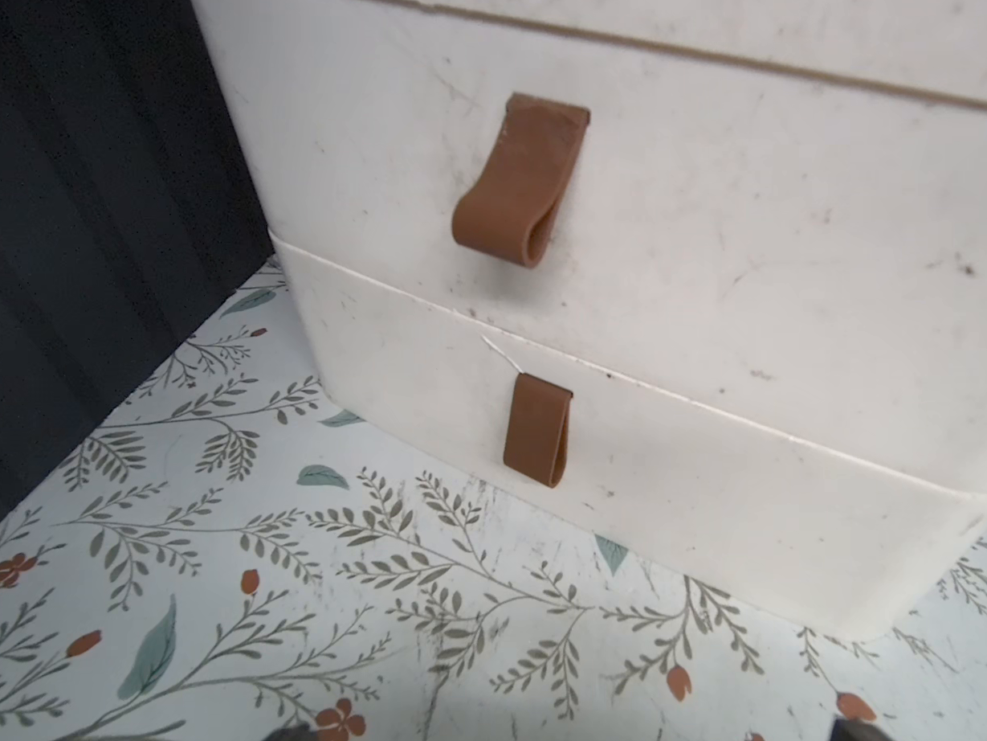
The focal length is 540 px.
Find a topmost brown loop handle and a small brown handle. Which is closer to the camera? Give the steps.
Topmost brown loop handle: at (506, 214), depth ~ 12.3 cm
Small brown handle: at (538, 415), depth ~ 18.4 cm
Compare the depths: 12.3 < 18.4
Answer: topmost brown loop handle
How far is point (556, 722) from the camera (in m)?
0.170
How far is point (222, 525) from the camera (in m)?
0.213
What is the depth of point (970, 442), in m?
0.129
